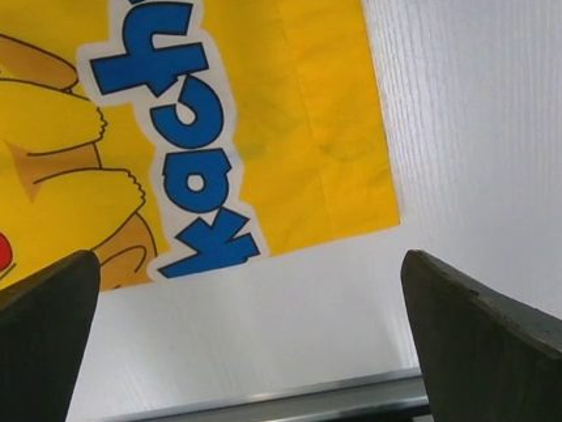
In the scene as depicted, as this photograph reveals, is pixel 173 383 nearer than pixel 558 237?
No

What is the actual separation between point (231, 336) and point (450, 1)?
27.3cm

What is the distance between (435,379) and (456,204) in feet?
0.779

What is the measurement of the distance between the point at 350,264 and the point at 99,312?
0.188m

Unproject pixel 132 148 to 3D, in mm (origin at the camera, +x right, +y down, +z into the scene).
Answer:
(-94, -40, 320)

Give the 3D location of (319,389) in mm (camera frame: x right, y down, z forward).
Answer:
(31, 144, 419)

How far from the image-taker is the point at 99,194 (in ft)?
1.097

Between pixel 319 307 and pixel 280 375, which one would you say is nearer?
pixel 319 307

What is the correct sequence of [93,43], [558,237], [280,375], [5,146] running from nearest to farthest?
[93,43], [5,146], [558,237], [280,375]

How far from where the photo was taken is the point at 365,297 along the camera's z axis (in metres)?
0.377

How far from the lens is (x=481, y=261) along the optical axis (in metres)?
0.366

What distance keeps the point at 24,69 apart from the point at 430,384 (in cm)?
28.3

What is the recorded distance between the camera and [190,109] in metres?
0.309

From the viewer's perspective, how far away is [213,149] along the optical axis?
323 millimetres

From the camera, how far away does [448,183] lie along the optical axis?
1.108 ft

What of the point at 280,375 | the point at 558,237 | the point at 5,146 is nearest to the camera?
the point at 5,146

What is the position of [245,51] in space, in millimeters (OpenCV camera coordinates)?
(-21, -94, 296)

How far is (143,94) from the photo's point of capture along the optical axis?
0.304 metres

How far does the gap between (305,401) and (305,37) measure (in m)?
0.287

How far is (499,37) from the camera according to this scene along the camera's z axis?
29.7 centimetres

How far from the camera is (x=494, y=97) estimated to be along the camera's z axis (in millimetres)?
313

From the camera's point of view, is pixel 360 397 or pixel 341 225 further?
pixel 360 397

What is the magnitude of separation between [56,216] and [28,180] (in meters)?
0.030
